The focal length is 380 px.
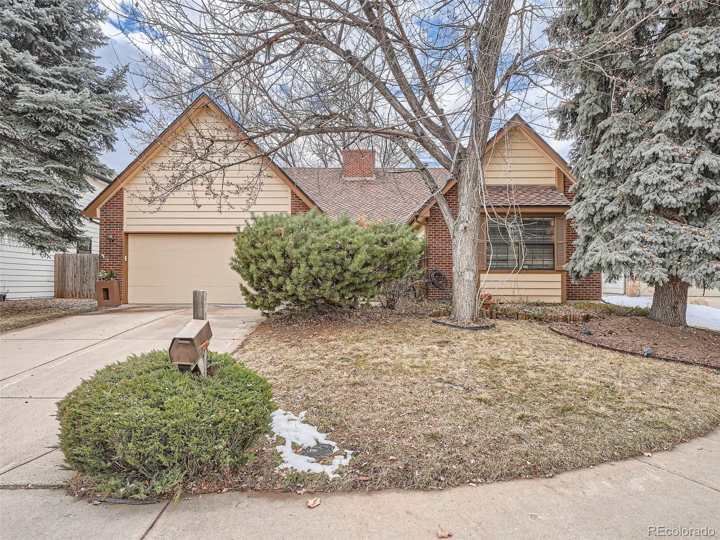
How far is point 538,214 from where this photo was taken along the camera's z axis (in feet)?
34.4

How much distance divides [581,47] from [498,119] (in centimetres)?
240

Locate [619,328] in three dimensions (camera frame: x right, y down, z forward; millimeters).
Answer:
(4881, 1103, 7125)

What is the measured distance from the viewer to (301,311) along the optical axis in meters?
7.43

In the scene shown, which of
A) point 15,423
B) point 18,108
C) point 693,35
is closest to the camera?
point 15,423

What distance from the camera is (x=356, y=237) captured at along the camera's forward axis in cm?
662

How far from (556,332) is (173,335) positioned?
6859 millimetres

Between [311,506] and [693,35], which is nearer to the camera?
[311,506]

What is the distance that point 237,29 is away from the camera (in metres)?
5.15

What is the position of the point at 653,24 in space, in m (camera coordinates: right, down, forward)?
(5.35, -4.48, 6.92)

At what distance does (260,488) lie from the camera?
2475mm

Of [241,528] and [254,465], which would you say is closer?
[241,528]

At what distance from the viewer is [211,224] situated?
10617 mm

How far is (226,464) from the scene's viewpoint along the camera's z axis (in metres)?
2.42

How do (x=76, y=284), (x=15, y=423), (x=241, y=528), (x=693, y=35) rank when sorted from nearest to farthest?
1. (x=241, y=528)
2. (x=15, y=423)
3. (x=693, y=35)
4. (x=76, y=284)

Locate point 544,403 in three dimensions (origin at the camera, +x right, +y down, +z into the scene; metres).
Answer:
(1.82, 1.32, 3.74)

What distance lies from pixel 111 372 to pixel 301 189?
823cm

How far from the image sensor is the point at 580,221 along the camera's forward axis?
797cm

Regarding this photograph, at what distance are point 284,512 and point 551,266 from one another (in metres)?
10.4

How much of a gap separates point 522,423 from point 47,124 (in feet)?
37.9

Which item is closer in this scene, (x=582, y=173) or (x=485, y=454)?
(x=485, y=454)

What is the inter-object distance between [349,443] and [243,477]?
818 millimetres

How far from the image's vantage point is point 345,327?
693 centimetres
